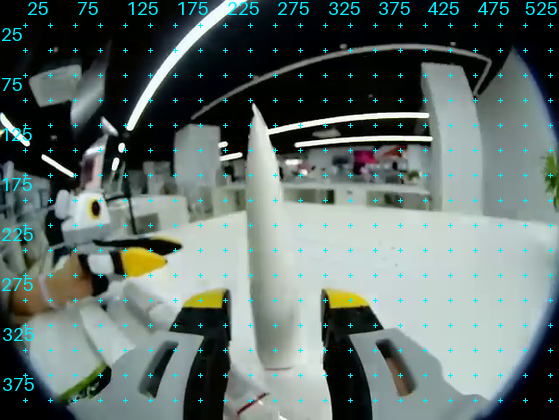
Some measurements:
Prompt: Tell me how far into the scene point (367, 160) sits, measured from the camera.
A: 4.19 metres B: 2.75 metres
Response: A

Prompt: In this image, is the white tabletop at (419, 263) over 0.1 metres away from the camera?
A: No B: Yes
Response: B

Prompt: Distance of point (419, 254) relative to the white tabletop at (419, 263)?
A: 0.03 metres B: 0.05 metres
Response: B

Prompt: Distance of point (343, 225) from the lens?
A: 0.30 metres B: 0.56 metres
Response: B

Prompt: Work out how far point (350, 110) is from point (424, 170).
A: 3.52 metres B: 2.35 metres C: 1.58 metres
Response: B

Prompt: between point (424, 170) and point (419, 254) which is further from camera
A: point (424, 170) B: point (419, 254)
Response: A

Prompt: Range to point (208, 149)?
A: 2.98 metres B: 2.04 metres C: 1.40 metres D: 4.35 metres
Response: D

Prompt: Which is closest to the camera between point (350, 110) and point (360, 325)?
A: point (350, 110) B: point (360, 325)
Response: B

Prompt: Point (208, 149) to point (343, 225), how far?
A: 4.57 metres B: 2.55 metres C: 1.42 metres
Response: A

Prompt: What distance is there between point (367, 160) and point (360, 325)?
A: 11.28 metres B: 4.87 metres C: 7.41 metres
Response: B

